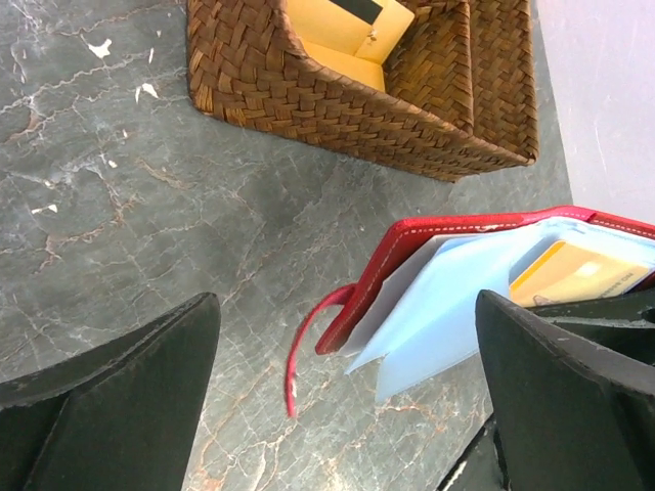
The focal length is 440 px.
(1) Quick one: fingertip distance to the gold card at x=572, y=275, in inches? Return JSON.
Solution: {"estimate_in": 4.6}
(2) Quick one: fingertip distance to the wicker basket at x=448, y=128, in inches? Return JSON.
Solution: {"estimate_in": 6.0}
